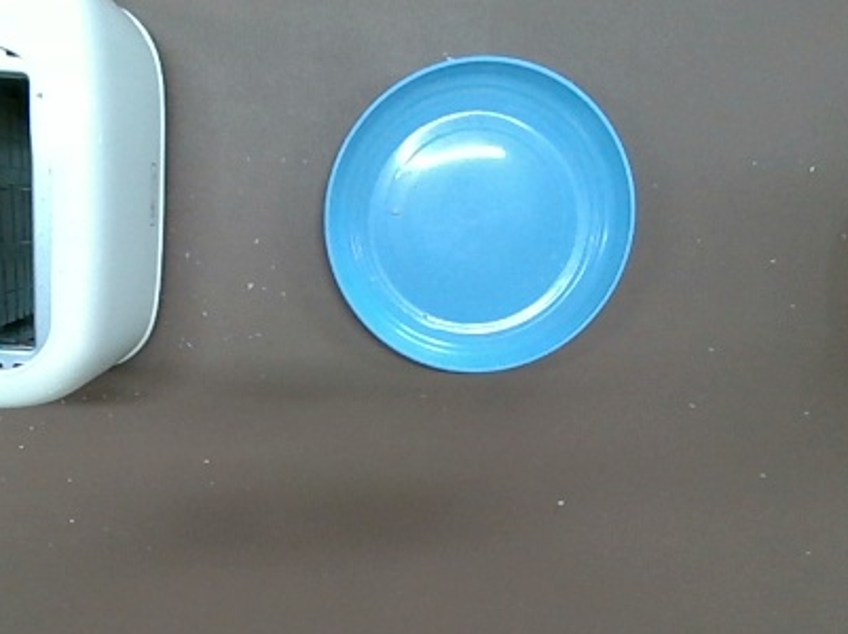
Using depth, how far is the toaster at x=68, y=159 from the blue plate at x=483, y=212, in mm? ~272 mm
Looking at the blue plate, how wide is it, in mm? ~198 mm
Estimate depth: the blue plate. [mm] ~536 mm
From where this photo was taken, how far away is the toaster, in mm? ~379 mm
